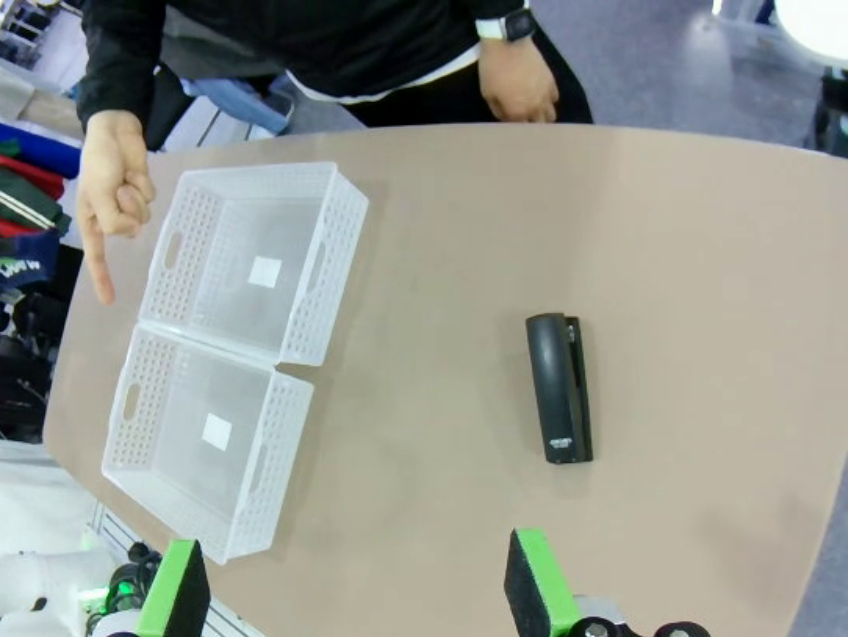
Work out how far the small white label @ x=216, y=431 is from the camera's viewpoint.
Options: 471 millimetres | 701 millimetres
701 millimetres

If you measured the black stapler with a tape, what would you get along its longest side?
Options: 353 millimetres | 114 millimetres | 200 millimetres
114 millimetres

